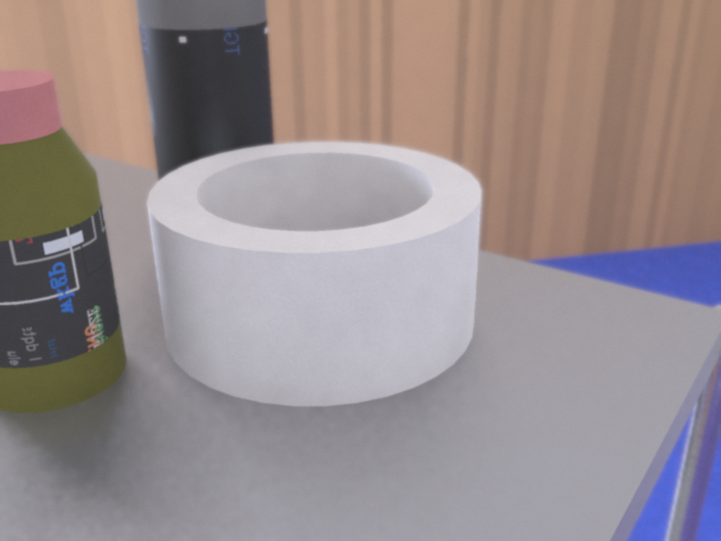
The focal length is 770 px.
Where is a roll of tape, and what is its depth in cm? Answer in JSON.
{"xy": [316, 284], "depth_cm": 20.3}
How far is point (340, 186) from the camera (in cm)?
28.6
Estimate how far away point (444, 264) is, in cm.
21.9
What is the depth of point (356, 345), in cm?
21.3
